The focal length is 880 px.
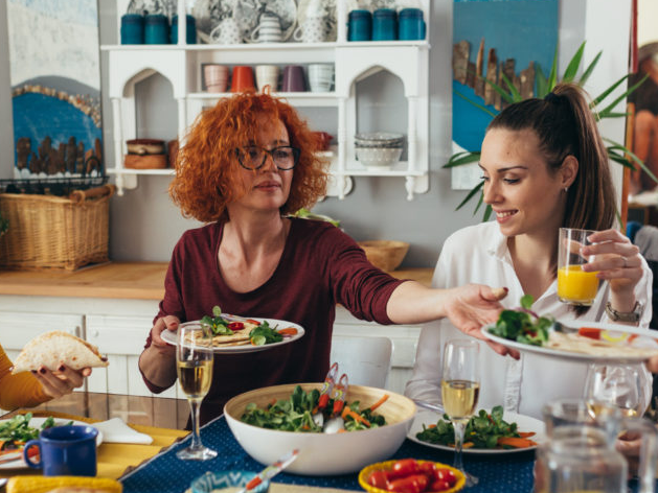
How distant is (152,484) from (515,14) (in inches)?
104

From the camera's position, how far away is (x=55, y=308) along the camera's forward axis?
3415 millimetres

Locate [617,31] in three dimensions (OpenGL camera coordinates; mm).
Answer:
(1115, 829, -3446)

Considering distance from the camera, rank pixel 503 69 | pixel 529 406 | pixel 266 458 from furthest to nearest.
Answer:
pixel 503 69 → pixel 529 406 → pixel 266 458

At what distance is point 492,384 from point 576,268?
50 cm

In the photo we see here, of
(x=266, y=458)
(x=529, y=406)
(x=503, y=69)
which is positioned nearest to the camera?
(x=266, y=458)

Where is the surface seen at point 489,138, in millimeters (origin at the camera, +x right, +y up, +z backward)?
(396, 267, -2196)

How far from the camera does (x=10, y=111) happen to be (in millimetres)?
3968

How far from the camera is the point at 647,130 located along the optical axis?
8411 mm

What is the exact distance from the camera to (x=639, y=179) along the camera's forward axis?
857 centimetres

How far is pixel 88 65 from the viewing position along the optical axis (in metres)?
3.87

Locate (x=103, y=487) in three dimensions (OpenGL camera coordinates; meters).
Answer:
(-0.32, -0.34, -1.22)

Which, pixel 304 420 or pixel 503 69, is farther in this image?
pixel 503 69

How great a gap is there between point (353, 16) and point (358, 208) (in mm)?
788

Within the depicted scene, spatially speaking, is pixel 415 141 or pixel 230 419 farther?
pixel 415 141

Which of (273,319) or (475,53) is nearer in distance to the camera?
(273,319)

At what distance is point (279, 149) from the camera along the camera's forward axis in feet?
7.51

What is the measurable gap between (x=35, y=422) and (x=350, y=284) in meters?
0.82

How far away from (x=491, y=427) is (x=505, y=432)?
29 millimetres

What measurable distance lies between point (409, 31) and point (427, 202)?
0.70m

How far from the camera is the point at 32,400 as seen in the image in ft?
6.57

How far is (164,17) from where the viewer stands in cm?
365

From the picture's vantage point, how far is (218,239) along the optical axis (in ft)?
7.80
